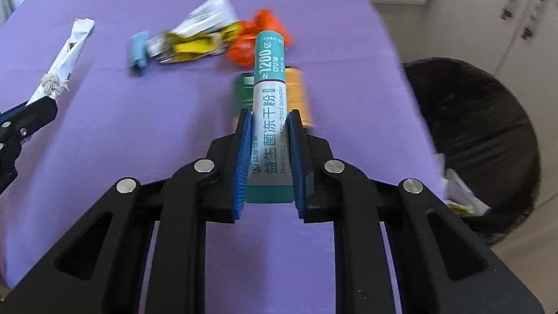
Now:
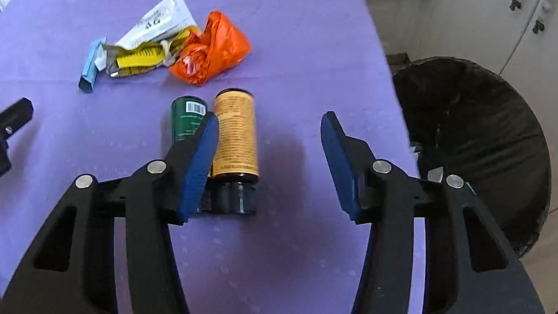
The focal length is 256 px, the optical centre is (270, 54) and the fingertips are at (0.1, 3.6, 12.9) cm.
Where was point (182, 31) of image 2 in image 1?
[229, 25]
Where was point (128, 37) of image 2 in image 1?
[179, 29]
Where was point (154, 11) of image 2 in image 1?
[203, 8]
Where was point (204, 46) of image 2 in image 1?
[255, 37]
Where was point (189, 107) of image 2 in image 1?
[249, 83]
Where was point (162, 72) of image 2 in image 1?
[212, 59]
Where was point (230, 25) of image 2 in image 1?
[278, 21]
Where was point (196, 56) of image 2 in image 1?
[250, 43]
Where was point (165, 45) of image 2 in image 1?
[215, 36]
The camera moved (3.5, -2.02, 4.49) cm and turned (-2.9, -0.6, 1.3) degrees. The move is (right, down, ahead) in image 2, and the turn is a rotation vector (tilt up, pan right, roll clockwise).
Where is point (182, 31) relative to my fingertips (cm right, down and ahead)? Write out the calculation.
Same point in image 1: (229, 25)
Lens distortion: small
Without the rotation = (229, 25) rotated by (2.9, 0.6, -1.3) degrees = (231, 13)
Shift in x = 231 − 182 = 49 px
Pixels from centre = 231 − 270 = -39 px
Depth = (focal length × move right − pixels from centre × move ahead) / shift = (256 × 3.5 − (-39) × 4.49) / 49 = (896 − (-175.11)) / 49 = 1071.11 / 49 = 21.9 cm
Right of the camera ≈ -7.9 cm
Down from the camera ≈ -2.1 cm
Offset = (right, down, depth) − fingertips = (-7.9, -2.1, 21.9) − (0.1, 3.6, 12.9) = (-8.0, -5.7, 9.0) cm
Would closing now pinch that exact spot? no
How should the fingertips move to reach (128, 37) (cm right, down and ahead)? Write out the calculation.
Same point in image 1: (179, 29)
Lens distortion: too large to triangulate
Depth ≈ 19.1 cm
Right of the camera ≈ -12.0 cm
Down from the camera ≈ -1.4 cm
Offset = (right, down, depth) − fingertips = (-12.0, -1.4, 19.1) − (0.1, 3.6, 12.9) = (-12.1, -5.0, 6.2) cm
Would closing now pinch that exact spot? no
